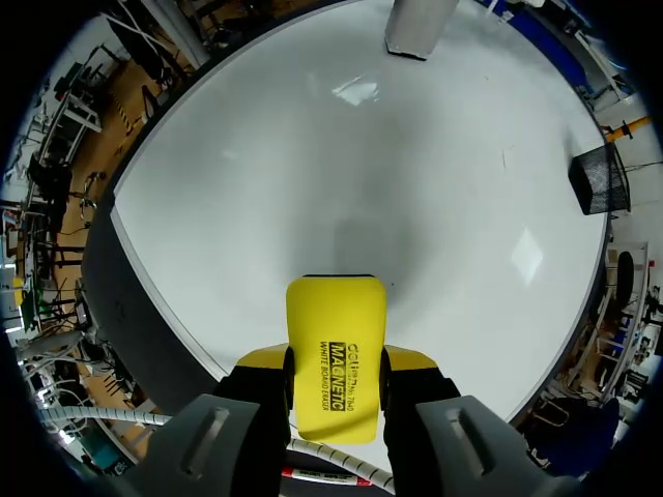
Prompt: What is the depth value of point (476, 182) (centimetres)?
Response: 15.7

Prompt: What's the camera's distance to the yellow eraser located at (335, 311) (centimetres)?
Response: 9.6

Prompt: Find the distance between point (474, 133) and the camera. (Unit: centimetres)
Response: 15.7

